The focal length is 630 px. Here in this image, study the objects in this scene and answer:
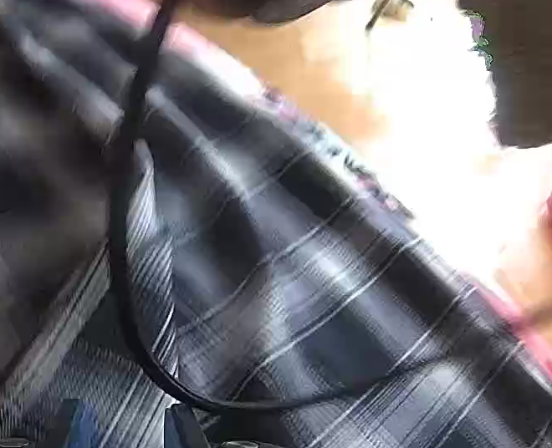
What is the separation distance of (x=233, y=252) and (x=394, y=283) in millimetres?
62

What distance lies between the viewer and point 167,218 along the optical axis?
0.217 metres

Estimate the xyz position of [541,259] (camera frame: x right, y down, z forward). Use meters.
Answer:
(0.568, 0.063, 1.243)

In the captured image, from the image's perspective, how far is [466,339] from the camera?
22.3 centimetres

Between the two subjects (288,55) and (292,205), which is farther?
(288,55)

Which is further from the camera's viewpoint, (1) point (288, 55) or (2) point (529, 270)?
(1) point (288, 55)

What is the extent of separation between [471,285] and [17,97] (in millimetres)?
202

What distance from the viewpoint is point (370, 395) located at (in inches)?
7.53

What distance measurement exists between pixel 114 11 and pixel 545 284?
109.3 cm

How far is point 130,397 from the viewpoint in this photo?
0.530 ft

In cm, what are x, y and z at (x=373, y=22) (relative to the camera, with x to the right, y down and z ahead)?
(32.6, -62.8, 189.0)

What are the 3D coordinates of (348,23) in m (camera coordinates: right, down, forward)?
(0.237, -0.599, 1.826)

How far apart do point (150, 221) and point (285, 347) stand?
62 millimetres

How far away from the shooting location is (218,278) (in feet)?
0.670

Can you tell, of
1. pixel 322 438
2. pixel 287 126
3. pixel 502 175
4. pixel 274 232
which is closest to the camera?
pixel 322 438

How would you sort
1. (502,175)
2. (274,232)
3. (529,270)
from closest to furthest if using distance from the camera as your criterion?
(274,232)
(529,270)
(502,175)

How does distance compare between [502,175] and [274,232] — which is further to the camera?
[502,175]

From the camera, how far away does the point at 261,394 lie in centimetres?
17.7

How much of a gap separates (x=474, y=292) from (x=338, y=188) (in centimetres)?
7.0

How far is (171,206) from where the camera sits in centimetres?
22.3

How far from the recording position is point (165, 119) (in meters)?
0.254

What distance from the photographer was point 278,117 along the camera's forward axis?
0.934 ft

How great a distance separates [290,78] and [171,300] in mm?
1331
